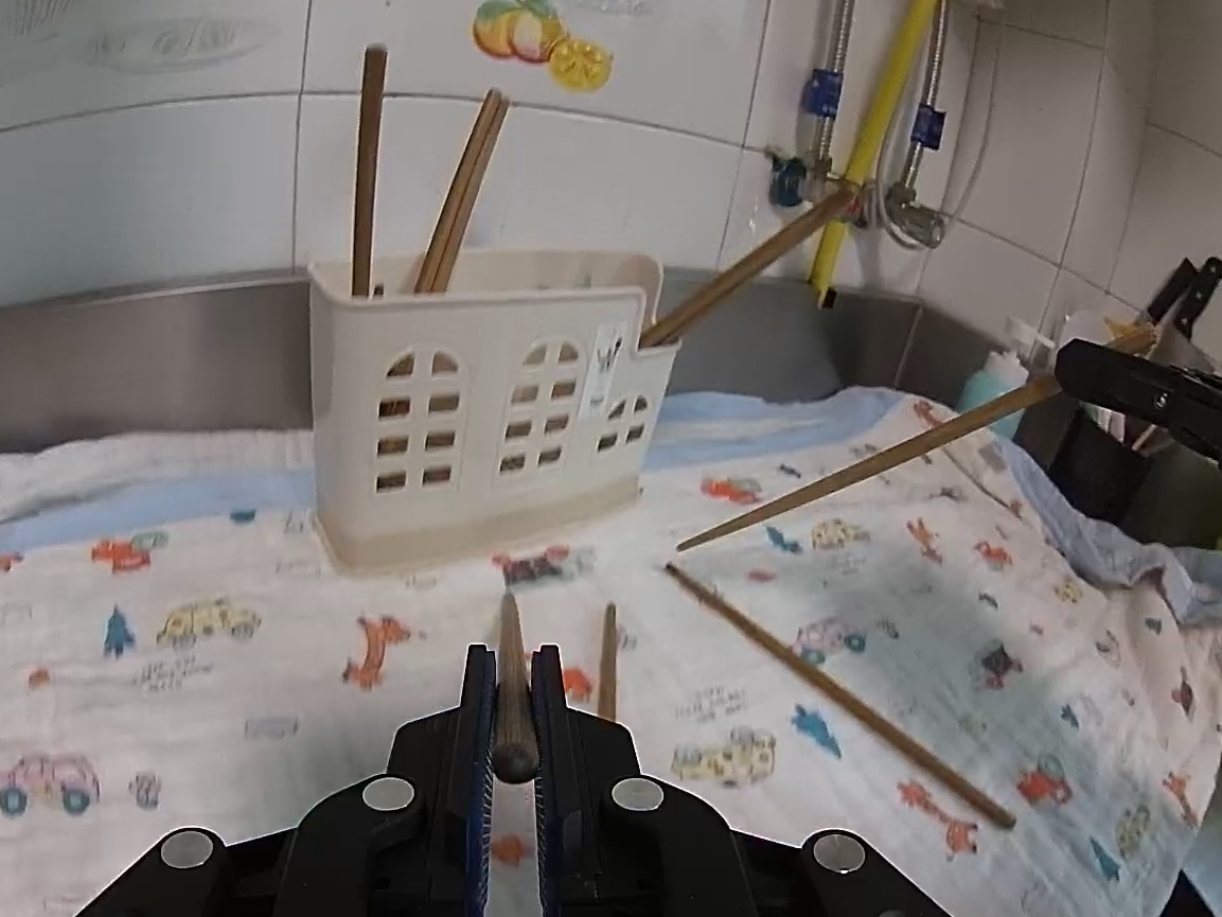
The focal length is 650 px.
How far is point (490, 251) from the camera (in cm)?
31.8
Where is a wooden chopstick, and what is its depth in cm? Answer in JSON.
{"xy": [747, 625], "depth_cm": 31.6}
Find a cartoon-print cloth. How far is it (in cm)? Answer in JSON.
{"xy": [223, 649], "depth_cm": 26.5}
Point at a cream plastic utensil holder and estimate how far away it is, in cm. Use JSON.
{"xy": [488, 415], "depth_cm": 29.7}
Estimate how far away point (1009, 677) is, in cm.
30.1
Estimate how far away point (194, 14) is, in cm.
24.8
